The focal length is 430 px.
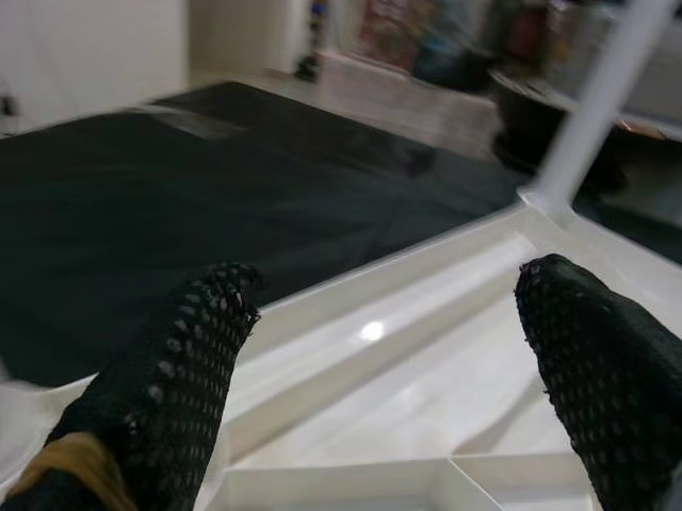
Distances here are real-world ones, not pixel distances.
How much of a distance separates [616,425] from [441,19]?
1091mm

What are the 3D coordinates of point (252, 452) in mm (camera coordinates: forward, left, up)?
(198, 41, -93)

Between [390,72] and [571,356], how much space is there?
1096 millimetres

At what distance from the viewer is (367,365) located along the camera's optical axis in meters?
0.256

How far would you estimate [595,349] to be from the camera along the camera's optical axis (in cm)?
7.2

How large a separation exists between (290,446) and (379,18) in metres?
1.068

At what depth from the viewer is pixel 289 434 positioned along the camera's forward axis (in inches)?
8.29

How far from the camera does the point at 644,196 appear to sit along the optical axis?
825 mm

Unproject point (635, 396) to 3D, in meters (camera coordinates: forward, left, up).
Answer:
(0.065, -0.044, -0.022)

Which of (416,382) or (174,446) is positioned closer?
(174,446)

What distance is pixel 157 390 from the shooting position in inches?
2.40

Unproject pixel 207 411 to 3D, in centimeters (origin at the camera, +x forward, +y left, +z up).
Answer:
(7.4, 2.3, -2.8)

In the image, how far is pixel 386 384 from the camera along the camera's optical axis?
0.818 ft

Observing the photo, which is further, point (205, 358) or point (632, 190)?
point (632, 190)

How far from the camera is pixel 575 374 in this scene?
3.02 inches

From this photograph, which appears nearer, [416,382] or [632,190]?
[416,382]

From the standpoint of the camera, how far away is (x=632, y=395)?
0.065 metres

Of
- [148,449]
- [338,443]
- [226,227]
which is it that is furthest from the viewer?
[226,227]

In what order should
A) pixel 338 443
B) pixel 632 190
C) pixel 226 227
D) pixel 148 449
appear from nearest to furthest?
pixel 148 449 < pixel 338 443 < pixel 226 227 < pixel 632 190

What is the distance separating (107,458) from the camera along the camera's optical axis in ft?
0.182
